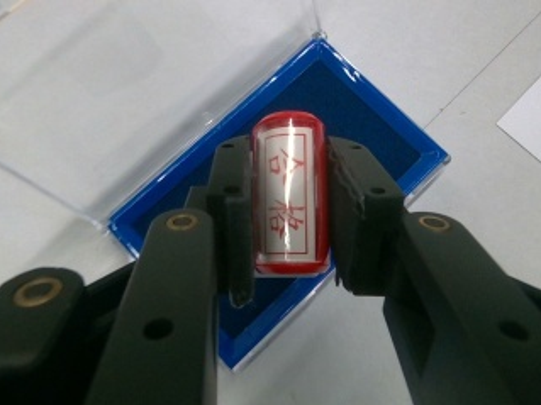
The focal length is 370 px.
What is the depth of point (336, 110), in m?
0.169
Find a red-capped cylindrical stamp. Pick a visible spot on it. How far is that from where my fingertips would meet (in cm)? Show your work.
Where the fingertips would meet: at (279, 187), depth ≈ 10.8 cm
Red-capped cylindrical stamp: at (290, 194), depth ≈ 10.3 cm
Ahead = object depth − fingertip depth = 10.3 − 10.8 = -0.5 cm
Right of the fingertips ≈ 0.3 cm
Down from the fingertips ≈ 0.2 cm
Distance = √(ahead² + right² + down²) = √((-0.5)² + 0.3² + 0.2²) = 0.6 cm
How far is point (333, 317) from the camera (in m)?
0.167
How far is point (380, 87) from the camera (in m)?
0.186
